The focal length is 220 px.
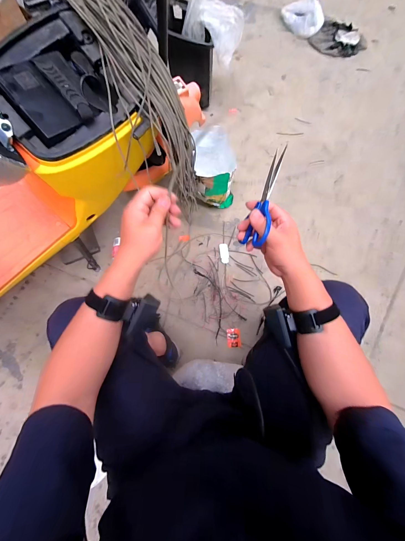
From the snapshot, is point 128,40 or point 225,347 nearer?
point 128,40

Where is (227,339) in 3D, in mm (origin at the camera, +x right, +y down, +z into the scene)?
(100, 275, 873)

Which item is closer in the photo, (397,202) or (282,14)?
(397,202)

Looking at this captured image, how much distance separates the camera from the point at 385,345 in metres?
0.879

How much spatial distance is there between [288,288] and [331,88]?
5.047 ft

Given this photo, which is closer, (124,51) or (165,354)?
(124,51)

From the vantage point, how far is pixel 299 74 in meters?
1.321

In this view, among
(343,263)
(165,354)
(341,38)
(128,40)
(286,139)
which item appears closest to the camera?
(128,40)

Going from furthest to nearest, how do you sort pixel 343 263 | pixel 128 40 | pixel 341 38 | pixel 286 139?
pixel 341 38 > pixel 286 139 > pixel 343 263 > pixel 128 40

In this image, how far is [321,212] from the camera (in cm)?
104.9

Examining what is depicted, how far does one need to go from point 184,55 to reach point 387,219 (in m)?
1.210

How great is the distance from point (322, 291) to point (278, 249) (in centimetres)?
9.4

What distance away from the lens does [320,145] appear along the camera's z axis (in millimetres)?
1185

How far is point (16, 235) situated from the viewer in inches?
28.75

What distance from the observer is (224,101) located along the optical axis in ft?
4.015

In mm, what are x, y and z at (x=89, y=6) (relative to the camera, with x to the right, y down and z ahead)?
(-223, -518, 431)

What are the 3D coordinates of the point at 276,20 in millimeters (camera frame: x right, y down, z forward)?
(497, -1665, 1466)

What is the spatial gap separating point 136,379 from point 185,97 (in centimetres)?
87.7

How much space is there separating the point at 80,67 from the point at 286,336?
0.681m

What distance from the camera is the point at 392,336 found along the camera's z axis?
877 mm

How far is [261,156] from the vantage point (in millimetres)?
1151

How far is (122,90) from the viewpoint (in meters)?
0.472

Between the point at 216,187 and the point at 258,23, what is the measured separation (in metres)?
1.508
